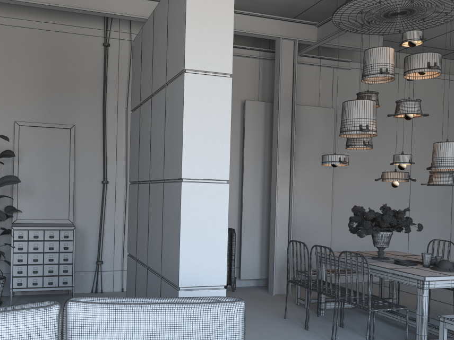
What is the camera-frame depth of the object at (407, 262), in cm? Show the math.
Opposite edges: (394, 261), (417, 263)
Actual span across the line of sight ≈ 24.9 cm
Span in pixels = √((417 - 394)² + (263 - 261)²) = 23 px
Focal length ≈ 470 px
Depth = focal length · actual span / span in pixels = 470 · 24.9 / 23 = 508.8 cm
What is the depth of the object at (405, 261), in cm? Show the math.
Opposite edges: (394, 260), (417, 262)
Actual span across the line of sight ≈ 26.8 cm
Span in pixels = √((417 - 394)² + (262 - 260)²) = 23 px
Depth = focal length · actual span / span in pixels = 470 · 26.8 / 23 = 547.7 cm
